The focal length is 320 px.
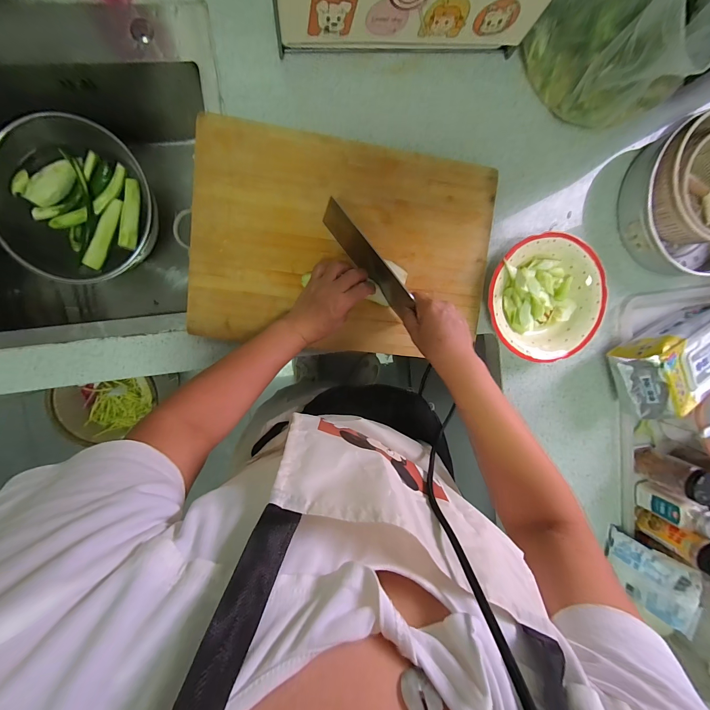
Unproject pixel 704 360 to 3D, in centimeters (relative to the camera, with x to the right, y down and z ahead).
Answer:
(56.4, 0.8, 51.5)

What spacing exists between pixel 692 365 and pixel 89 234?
1.028m

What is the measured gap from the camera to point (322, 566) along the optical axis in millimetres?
196

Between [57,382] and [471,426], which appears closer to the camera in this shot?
[471,426]

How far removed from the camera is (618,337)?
0.590 meters

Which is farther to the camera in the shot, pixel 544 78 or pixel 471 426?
pixel 544 78

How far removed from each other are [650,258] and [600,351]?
6.77 inches

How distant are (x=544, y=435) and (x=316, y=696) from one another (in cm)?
59.1

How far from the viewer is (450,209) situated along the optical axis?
1.658 feet

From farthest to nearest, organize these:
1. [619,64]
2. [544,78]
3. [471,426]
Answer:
[544,78] → [619,64] → [471,426]

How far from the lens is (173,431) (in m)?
0.307

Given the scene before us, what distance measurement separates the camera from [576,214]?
1.827ft

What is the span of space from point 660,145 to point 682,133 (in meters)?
0.026

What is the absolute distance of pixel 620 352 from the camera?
55.6cm

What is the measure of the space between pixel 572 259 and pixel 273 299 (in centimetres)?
49.8

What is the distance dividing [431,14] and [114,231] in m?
0.588

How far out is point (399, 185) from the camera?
48.6 centimetres

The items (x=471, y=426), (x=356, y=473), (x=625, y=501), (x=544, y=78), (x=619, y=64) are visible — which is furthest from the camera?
(x=625, y=501)

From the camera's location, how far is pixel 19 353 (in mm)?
471

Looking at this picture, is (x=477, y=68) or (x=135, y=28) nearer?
(x=135, y=28)

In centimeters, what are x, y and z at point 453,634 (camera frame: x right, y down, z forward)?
(5.3, 15.2, 17.3)

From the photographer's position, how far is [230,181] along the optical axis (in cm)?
45.9

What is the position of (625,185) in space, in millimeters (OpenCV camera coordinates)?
(467, -293, 551)
